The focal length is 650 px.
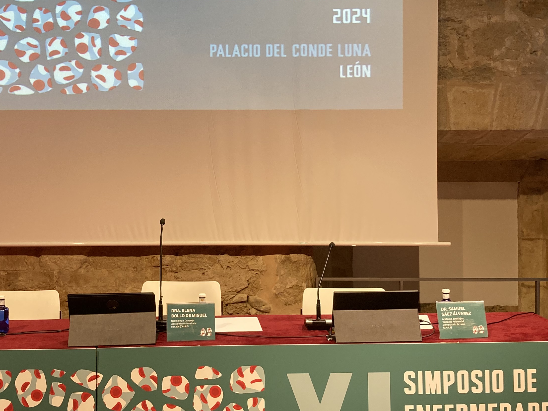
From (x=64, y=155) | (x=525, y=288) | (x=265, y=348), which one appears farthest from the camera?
(x=525, y=288)

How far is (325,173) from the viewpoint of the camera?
3920 mm

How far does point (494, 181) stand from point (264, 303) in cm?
244

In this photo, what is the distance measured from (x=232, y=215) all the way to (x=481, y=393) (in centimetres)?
196

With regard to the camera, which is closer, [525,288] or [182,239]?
[182,239]

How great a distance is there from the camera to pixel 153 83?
378 centimetres

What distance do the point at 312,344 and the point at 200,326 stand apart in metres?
0.39

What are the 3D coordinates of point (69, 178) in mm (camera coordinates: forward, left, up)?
(3828, 1209, 159)

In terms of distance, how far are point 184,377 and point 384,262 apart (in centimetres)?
361

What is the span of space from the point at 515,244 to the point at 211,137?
117 inches

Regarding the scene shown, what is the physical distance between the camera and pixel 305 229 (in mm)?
3941

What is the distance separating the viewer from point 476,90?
13.5 ft

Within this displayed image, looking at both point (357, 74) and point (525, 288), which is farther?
point (525, 288)

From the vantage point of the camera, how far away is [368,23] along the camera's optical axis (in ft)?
12.6

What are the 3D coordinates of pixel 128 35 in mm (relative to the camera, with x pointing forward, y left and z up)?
(3729, 851, 996)

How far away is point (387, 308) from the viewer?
235cm

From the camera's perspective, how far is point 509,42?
4.09 m

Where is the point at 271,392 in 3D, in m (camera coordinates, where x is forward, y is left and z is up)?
(2.25, 0.01, -0.62)

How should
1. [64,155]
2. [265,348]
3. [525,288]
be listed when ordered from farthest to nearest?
[525,288] > [64,155] > [265,348]

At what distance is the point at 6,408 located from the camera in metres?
2.17

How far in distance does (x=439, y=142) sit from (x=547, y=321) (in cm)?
206

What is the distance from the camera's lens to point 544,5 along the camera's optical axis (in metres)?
4.06
